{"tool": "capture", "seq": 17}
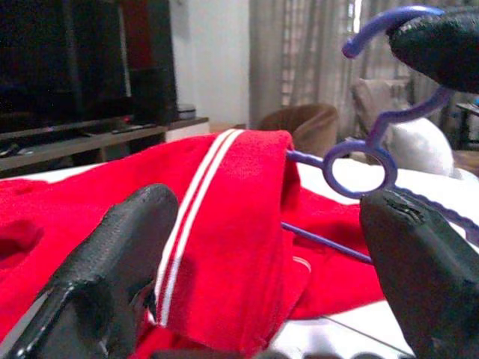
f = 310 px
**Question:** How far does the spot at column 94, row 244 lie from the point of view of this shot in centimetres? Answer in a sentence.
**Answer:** The camera is 6.6 centimetres from the spot at column 94, row 244.

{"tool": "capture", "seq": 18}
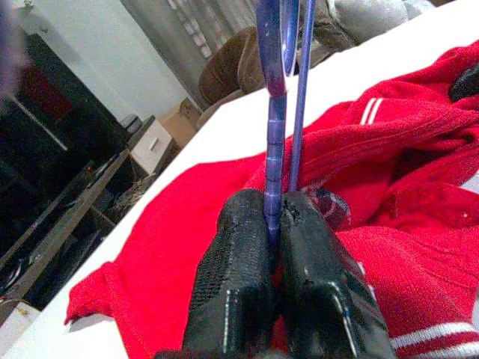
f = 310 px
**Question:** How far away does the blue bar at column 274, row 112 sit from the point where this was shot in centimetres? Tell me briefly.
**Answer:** Somewhere near 7.9 centimetres.

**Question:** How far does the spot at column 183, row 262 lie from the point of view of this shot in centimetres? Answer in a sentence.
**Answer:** It's roughly 36.0 centimetres from the lens.

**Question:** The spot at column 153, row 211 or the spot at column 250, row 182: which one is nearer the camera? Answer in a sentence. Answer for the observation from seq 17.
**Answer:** It's the spot at column 153, row 211.

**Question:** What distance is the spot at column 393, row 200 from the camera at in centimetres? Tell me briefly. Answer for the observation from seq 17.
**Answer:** 8.4 centimetres or so.

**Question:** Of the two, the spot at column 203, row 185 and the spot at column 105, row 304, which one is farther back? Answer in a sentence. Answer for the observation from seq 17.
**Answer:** The spot at column 203, row 185 is the more distant one.

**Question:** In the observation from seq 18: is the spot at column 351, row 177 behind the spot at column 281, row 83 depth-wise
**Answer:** yep

